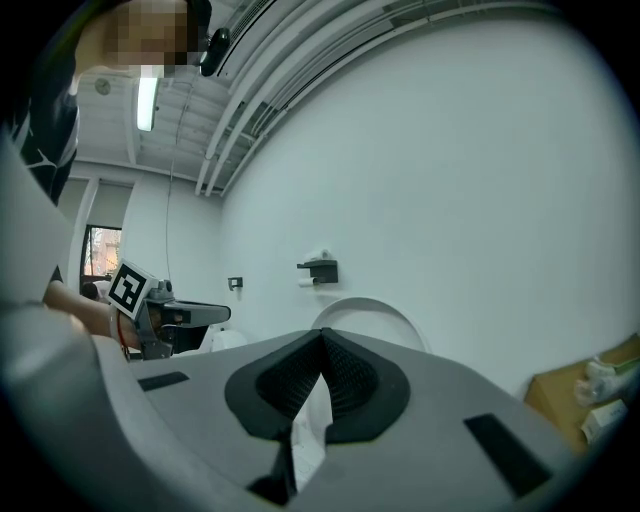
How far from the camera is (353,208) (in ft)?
2.046

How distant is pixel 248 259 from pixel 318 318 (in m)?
1.099

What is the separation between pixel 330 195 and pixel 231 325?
1.777 meters

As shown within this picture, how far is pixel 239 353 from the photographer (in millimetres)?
70

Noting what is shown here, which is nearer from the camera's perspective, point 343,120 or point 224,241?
point 343,120

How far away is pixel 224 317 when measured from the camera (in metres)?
0.202

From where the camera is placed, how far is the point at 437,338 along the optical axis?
370 millimetres

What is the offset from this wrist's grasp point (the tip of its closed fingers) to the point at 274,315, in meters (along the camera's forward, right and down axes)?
(0.854, -0.308, 0.353)

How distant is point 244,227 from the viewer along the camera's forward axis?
4.668 feet

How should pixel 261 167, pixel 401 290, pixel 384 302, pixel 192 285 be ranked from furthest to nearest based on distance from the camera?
pixel 192 285 > pixel 261 167 > pixel 401 290 > pixel 384 302

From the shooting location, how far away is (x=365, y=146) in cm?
59.8

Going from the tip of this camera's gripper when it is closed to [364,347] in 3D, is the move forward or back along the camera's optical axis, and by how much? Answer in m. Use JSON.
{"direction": "back", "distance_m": 0.027}

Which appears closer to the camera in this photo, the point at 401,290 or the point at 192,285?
the point at 401,290

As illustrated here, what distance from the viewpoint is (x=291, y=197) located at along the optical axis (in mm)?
935

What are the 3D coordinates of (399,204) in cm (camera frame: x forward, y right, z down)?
(49.4, 28.1, -18.3)

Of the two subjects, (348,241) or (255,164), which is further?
(255,164)

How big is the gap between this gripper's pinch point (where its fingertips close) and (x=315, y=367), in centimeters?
3.1

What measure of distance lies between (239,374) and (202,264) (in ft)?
8.032

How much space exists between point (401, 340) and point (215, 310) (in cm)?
36.6

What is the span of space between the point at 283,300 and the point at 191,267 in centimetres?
178.7

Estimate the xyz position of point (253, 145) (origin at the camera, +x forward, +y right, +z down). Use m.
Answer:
(1.364, -0.740, -1.204)

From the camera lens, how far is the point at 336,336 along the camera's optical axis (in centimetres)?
9.5

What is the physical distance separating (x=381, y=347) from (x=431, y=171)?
594mm

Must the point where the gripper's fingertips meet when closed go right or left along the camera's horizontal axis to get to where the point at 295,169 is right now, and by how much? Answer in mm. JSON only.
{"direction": "left", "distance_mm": 167}

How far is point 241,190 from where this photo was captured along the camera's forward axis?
64.36 inches

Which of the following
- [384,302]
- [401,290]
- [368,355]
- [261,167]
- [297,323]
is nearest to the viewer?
[368,355]

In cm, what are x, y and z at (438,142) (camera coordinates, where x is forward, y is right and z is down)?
(39.1, 42.6, -41.1)
